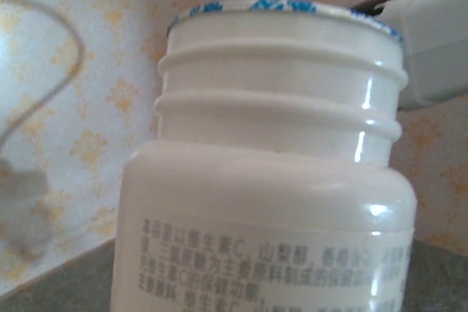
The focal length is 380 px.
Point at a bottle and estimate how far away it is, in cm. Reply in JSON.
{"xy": [265, 226], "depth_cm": 4.8}
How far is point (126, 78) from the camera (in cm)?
56.7
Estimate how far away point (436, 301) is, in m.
0.479
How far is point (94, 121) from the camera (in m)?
0.545
